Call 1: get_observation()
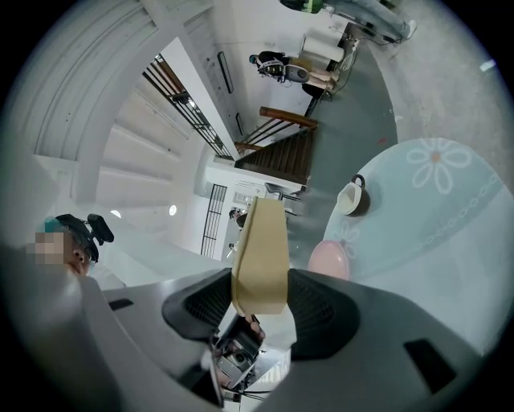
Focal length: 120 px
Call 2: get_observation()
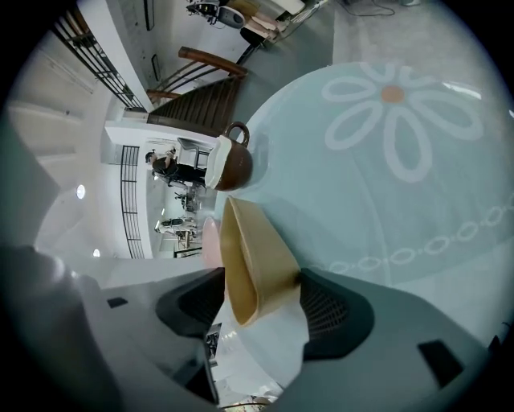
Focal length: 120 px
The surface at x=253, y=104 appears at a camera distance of 1.24 m.
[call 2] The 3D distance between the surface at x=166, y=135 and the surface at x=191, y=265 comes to 2.26 m.
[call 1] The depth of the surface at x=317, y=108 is 2.29 m.
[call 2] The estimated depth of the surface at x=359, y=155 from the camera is 0.08 m.
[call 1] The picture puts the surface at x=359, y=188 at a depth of 0.28 m.
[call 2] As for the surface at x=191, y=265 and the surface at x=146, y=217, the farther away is the surface at x=146, y=217.
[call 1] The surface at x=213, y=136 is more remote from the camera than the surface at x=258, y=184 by 1.25 m.
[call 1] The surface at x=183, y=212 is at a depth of 5.89 m.
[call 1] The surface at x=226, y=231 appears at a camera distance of 5.82 m.
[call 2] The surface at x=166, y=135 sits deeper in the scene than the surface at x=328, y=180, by 1.49 m.
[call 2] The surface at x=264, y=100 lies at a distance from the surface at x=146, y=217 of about 5.88 m.
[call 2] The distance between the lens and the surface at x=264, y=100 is 1.07 m.
